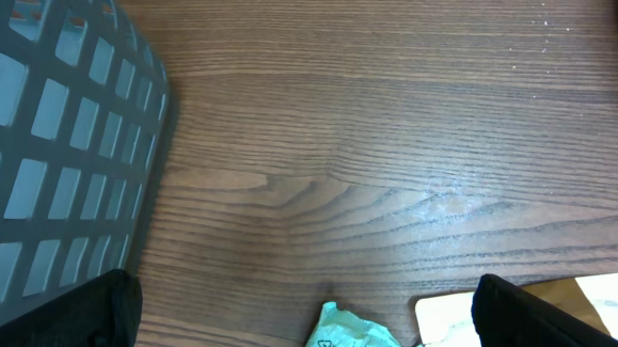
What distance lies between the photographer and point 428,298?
10.03 inches

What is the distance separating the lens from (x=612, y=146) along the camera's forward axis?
25.7cm

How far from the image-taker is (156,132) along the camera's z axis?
0.813 feet

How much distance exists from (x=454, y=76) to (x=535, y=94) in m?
0.062

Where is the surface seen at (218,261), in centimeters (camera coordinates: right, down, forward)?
(-7.2, 6.9, 27.6)

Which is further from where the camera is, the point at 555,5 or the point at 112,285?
the point at 555,5

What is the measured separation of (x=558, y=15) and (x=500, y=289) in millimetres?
291

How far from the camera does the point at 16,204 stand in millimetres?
143

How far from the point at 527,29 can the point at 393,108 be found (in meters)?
0.126

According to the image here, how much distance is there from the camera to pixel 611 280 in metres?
0.241

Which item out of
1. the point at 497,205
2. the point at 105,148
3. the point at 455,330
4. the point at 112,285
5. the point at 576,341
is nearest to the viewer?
the point at 576,341

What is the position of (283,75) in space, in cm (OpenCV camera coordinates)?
(-2.2, -8.4, 29.5)

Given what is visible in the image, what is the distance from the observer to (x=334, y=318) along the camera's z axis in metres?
0.242

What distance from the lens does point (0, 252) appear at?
14.0 cm

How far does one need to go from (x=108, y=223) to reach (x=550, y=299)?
11.41 inches

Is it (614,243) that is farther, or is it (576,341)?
(614,243)

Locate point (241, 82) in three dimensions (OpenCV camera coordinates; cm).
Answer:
(-5.8, -7.9, 29.8)

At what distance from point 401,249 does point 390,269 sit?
17 millimetres

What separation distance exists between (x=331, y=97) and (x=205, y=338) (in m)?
0.215

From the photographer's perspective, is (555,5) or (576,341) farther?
(555,5)

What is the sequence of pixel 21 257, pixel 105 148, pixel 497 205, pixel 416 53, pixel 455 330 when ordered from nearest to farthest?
pixel 21 257
pixel 105 148
pixel 455 330
pixel 497 205
pixel 416 53

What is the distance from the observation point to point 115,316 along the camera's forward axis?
86 millimetres

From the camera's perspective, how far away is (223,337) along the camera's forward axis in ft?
0.873
